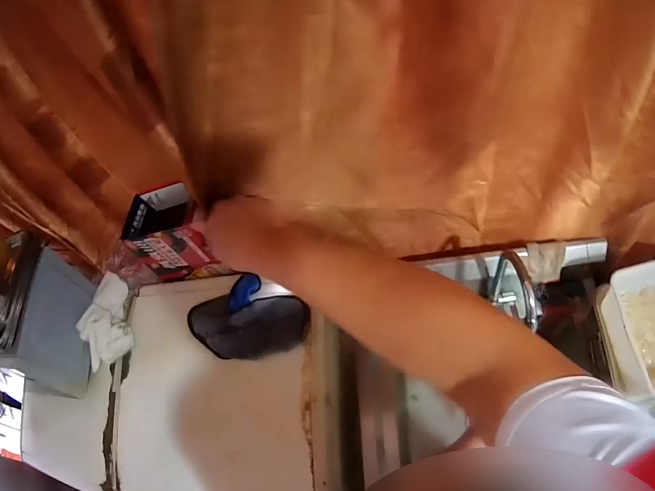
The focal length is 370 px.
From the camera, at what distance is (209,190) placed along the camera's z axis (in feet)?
1.438

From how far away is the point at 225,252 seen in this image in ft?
1.392

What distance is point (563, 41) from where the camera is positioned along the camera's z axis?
374 mm

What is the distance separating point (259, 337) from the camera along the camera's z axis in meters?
0.749

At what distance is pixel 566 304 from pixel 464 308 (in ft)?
2.314

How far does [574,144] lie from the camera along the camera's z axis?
511 millimetres

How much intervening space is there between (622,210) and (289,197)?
0.642 metres

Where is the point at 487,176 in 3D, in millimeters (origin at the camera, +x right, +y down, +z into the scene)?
(285, -127, 617)

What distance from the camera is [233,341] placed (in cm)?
77.0

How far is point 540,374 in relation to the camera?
8.18 inches

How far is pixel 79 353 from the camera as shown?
80.7 cm

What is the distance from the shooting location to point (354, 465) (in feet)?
2.231

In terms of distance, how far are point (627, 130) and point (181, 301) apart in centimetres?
103.1

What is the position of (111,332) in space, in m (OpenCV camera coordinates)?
(-0.602, 0.226, 0.871)

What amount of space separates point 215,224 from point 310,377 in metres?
0.392

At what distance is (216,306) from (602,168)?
2.791 ft

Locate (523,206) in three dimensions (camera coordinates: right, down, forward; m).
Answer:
(0.398, -0.084, 0.681)
